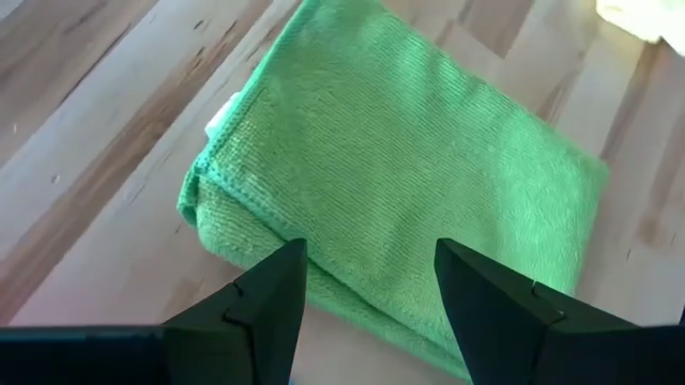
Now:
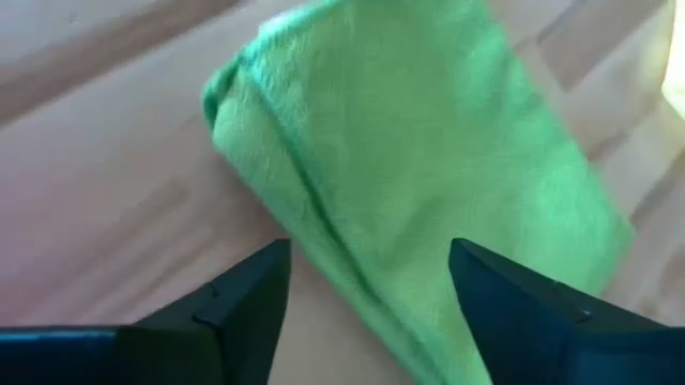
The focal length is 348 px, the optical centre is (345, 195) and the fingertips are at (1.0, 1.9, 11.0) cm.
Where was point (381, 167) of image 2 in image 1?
[351, 201]
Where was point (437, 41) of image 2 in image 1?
[363, 69]
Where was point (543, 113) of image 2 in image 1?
[485, 91]
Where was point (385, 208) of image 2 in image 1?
[367, 235]
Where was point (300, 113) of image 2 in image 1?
[263, 194]
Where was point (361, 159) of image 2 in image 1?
[331, 203]
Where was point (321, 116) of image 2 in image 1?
[282, 185]
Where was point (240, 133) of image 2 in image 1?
[219, 230]
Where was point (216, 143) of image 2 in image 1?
[204, 245]
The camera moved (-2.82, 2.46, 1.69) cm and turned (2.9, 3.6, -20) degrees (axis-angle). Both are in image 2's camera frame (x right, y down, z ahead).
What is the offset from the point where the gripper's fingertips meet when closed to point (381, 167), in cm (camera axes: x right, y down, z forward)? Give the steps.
In image 1: (351, 201)
Lens distortion: small
With the camera's turn undone = (351, 201) rotated by (-2.9, -3.6, 20) degrees = (324, 216)
Parallax in x = 324 - 381 = -57 px
Pixels from centre = 324 - 345 = -21 px
Depth = (focal length * move right - pixels from centre * move ahead) / parallax = (348 * (-2.82) - (-21) * 1.69) / (-57) = (-981.36 - (-35.49)) / (-57) = -945.87 / (-57) = 16.6 cm
Right of the camera = (x - centre x) * depth / focal length = (381 - 345) * 16.6 / 348 = 1.7 cm
Down from the camera = (y - centre y) * depth / focal length = (167 - 195) * 16.6 / 348 = -1.3 cm
Offset = (right, down, depth) - fingertips = (1.7, -1.3, 16.6) - (1.0, 1.9, 11.0) = (0.7, -3.2, 5.6) cm
Between the fingers? no
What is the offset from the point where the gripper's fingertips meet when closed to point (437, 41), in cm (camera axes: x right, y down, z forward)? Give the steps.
In image 1: (363, 69)
Lens distortion: small
With the camera's turn undone = (363, 69) rotated by (-2.9, -3.6, 20) degrees = (380, 98)
Parallax in x = 380 - 437 = -57 px
Pixels from centre = 380 - 345 = 35 px
Depth = (focal length * move right - pixels from centre * move ahead) / parallax = (348 * (-2.82) - 35 * 1.69) / (-57) = (-981.36 - 59.15) / (-57) = -1040.51 / (-57) = 18.3 cm
Right of the camera: about 4.9 cm
Down from the camera: about -8.2 cm
Offset = (right, down, depth) - fingertips = (4.9, -8.2, 18.3) - (1.0, 1.9, 11.0) = (3.9, -10.1, 7.3) cm
Between the fingers? no
